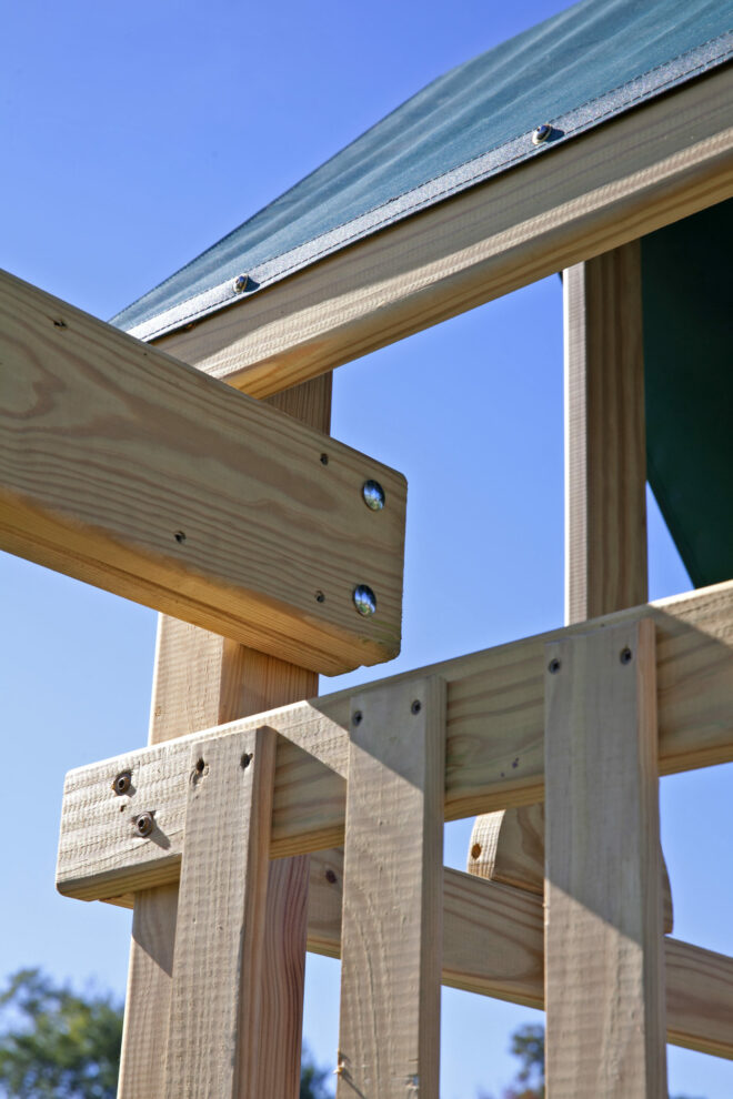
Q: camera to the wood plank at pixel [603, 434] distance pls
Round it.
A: 2.6 m
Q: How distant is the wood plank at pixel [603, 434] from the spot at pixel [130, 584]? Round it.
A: 0.7 m
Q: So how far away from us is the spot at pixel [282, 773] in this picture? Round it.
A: 2.0 m
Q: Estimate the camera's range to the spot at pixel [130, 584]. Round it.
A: 2.1 m
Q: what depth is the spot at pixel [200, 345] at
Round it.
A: 2.3 m
